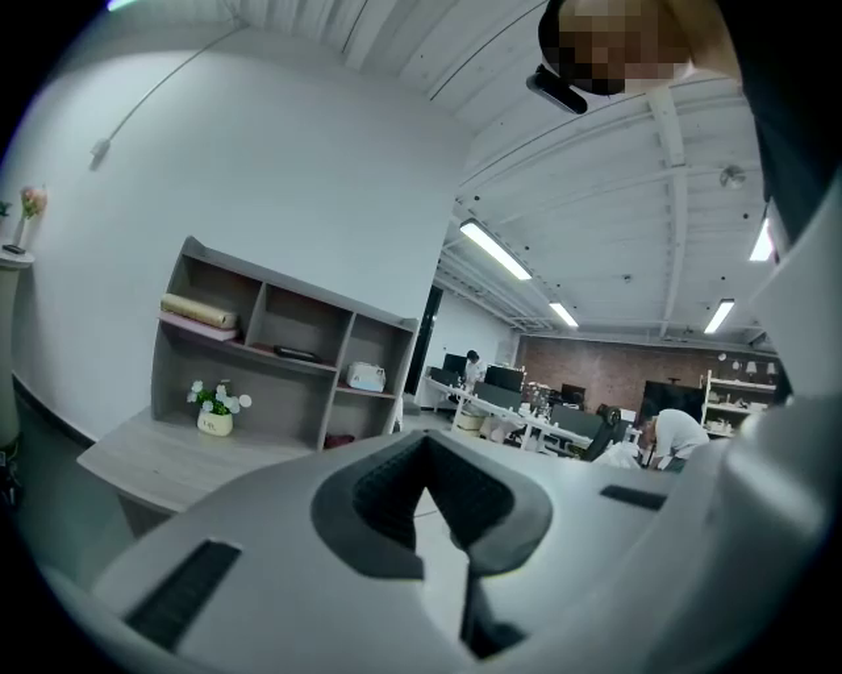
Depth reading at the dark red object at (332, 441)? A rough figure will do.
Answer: Estimated at 26 in.
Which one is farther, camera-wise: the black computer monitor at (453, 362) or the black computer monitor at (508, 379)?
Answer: The black computer monitor at (453, 362) is more distant.
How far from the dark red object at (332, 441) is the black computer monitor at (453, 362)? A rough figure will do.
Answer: About 118 in apart.
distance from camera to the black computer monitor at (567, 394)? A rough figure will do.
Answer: That's 138 in.
